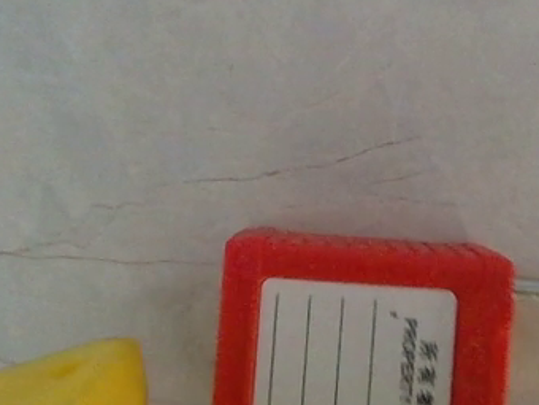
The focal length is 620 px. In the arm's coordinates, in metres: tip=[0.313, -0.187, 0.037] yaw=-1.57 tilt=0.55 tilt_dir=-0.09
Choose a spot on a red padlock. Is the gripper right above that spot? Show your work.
Red padlock: pixel (359, 377)
Spot straight below the gripper: (353, 369)
Gap right in the picture ≈ 0.001 m
Gap up in the picture ≈ -0.001 m
Picture right, in the arm's axes = (cos(yaw), sin(yaw)) = (cos(-1.57), sin(-1.57)) = (0.001, -1.000)
Picture up, in the arm's axes = (-sin(yaw), cos(yaw)) = (1.000, 0.001)
Move = gap right × picture right + gap up × picture up = 0.001 × (0.001, -1.000) + (-0.001) × (1.000, 0.001) = (-0.001, -0.001) m
Target = tip + move = (0.313, -0.187) + (-0.001, -0.001) = (0.312, -0.188) m
Length of the move = √((-0.001)² + (-0.001)²) = 0.001 m
Lined up (within 0.02 m)? 0.001 < 0.02, so yes
